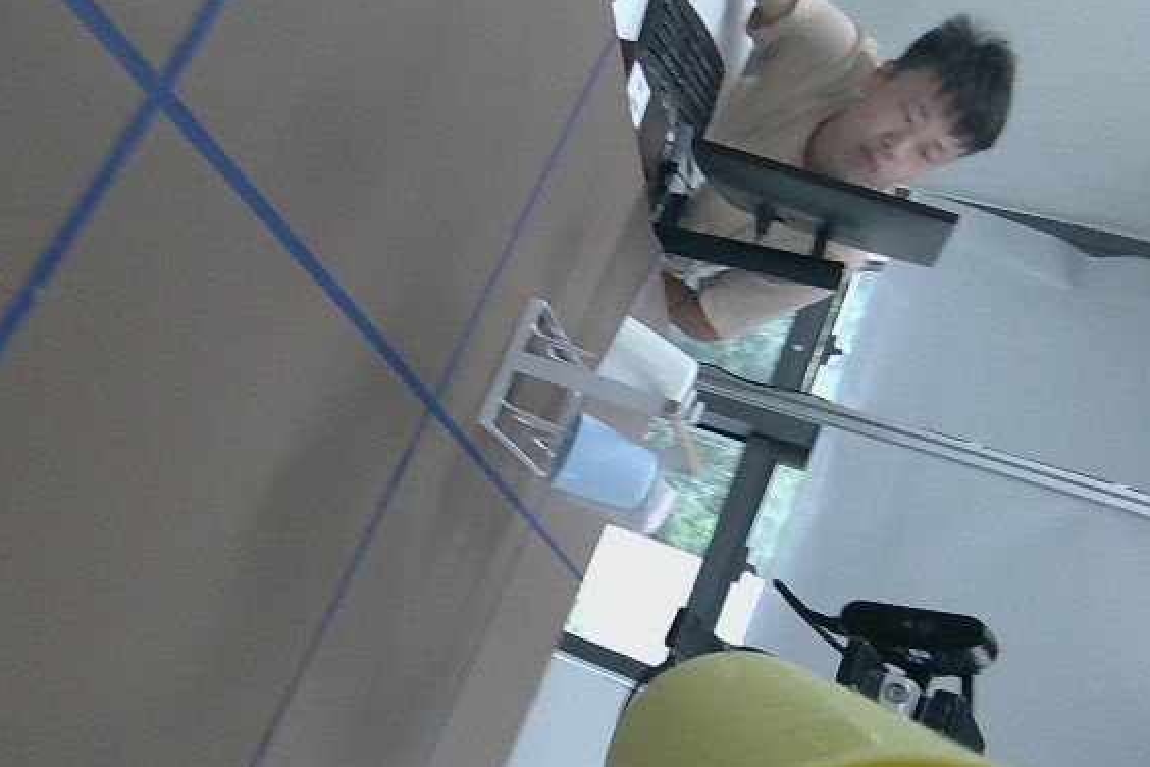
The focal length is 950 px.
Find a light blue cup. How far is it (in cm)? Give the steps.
Position in the image: (602, 457)
Edges: (564, 448), (652, 486)
Span in the image = √((652 − 564)² + (486 − 448)²) = 96 px
Real span ≈ 8.9 cm
Distance = focal length × real span ÷ span in the image = 950 × 8.9 ÷ 96 = 88.1 cm
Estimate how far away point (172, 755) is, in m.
0.516
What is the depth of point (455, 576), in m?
0.769
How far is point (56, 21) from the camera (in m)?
0.350
